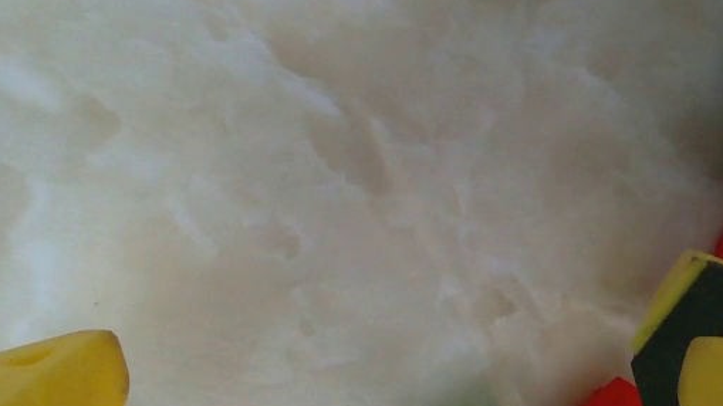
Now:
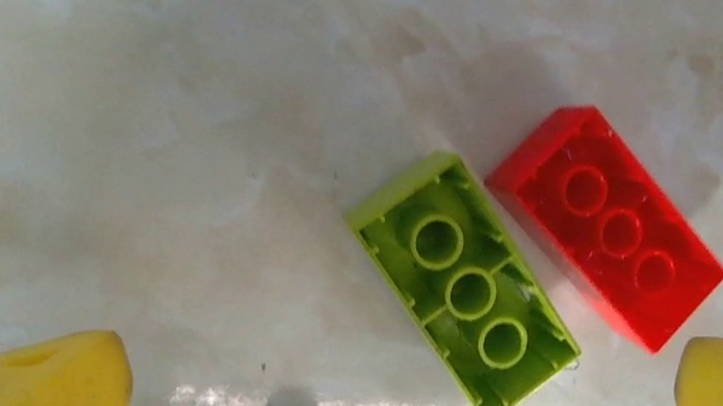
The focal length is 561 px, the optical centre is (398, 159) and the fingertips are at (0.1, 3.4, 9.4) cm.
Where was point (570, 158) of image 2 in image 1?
out of view
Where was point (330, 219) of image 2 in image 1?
out of view
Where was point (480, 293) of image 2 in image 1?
out of view
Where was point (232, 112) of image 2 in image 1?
[340, 357]
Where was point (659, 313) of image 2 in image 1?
out of view
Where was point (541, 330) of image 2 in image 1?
out of view
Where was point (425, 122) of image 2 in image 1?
[503, 377]
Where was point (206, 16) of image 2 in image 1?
[335, 268]
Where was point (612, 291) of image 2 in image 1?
out of view
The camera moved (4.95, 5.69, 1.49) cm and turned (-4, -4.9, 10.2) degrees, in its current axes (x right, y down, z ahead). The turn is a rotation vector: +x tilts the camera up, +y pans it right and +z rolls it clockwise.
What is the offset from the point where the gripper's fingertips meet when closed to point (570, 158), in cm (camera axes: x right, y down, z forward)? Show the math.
Same point in image 1: out of view, so can't triangulate
Estimated depth: about 14.6 cm
Right of the camera = (x - centre x) * depth / focal length = (570 - 398) * 14.6 / 561 = 4.5 cm
Down from the camera = (y - centre y) * depth / focal length = (158 - 159) * 14.6 / 561 = 0.0 cm
Offset = (right, down, depth) - fingertips = (4.5, 0.0, 14.6) - (0.1, 3.4, 9.4) = (4.4, -3.4, 5.2) cm
If I closed now, would that point be between the fingertips? no
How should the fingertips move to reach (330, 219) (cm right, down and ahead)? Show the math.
Same point in image 1: out of view, so can't triangulate
Estimated depth: about 15.2 cm
Right of the camera = (x - centre x) * depth / focal length = (330 - 398) * 15.2 / 561 = -1.8 cm
Down from the camera = (y - centre y) * depth / focal length = (219 - 159) * 15.2 / 561 = 1.6 cm
Offset = (right, down, depth) - fingertips = (-1.8, 1.6, 15.2) - (0.1, 3.4, 9.4) = (-1.9, -1.8, 5.8) cm
If I closed now, would that point be between the fingertips? no
